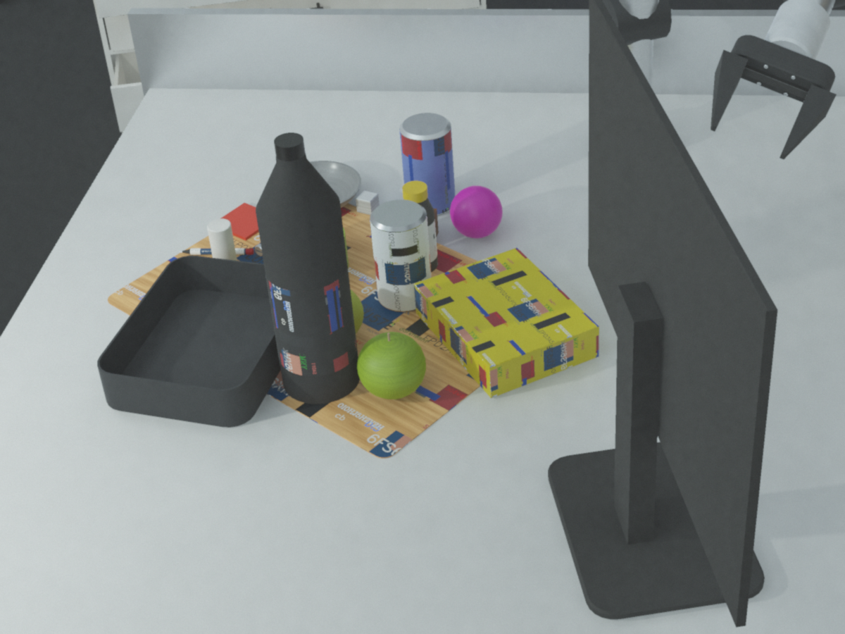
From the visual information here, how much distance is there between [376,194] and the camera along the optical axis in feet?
6.296

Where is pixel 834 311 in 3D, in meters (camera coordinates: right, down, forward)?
(0.478, -0.006, 1.696)

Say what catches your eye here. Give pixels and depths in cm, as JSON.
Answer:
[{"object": "bin", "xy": [196, 345], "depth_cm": 171.7}, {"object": "ball", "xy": [476, 211], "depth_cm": 181.9}]

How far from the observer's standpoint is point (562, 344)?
1617 millimetres

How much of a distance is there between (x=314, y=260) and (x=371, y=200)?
41.4cm

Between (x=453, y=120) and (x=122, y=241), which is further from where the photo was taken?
(x=453, y=120)

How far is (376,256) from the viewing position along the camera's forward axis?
1.714 m

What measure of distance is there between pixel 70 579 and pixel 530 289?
60.8cm

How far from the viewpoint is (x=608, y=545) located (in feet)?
4.634

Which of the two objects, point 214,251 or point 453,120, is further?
point 453,120

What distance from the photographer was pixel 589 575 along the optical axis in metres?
1.384

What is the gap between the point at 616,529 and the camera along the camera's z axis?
56.25 inches

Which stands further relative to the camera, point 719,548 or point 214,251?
point 214,251

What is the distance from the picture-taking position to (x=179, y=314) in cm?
176.8

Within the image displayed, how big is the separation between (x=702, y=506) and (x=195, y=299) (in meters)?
0.793

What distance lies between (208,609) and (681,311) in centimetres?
54.2

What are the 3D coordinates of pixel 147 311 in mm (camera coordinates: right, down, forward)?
(-324, -6, 1726)

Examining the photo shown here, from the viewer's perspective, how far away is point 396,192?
196.4 centimetres
